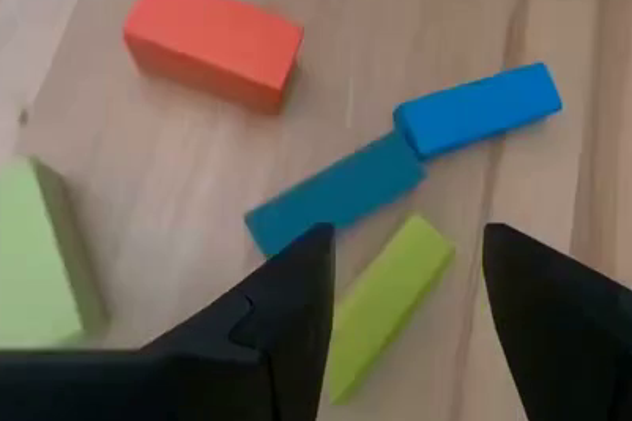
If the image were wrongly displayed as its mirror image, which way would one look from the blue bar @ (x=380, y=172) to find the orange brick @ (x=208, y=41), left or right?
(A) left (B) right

B

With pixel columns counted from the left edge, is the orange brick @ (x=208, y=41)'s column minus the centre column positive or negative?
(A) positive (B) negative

B

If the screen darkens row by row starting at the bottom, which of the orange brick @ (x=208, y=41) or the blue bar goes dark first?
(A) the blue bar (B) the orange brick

A

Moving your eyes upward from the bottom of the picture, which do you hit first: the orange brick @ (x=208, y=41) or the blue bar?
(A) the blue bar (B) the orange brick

A

